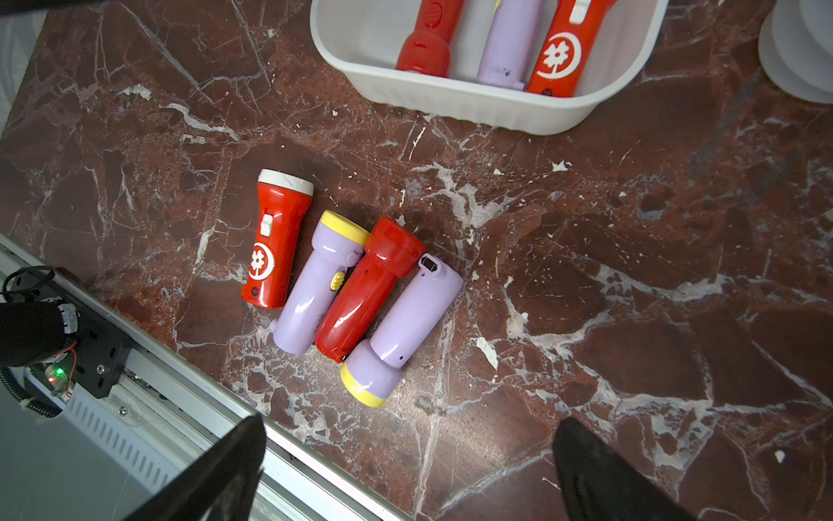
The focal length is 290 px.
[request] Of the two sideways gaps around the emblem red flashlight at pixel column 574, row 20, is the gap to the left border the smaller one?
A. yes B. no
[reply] B. no
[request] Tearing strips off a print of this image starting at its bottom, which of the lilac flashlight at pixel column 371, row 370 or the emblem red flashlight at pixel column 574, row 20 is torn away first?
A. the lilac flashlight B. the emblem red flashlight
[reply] A. the lilac flashlight
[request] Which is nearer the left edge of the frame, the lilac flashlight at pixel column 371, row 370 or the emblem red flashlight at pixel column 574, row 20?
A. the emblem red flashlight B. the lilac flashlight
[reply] B. the lilac flashlight
